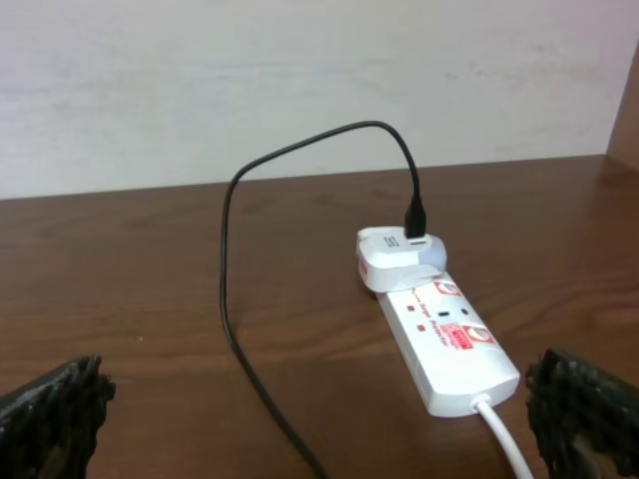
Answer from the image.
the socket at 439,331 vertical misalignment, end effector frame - 11.6 cm down.
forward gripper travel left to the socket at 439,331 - 17.9 cm.
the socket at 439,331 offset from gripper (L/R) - 9.1 cm right.
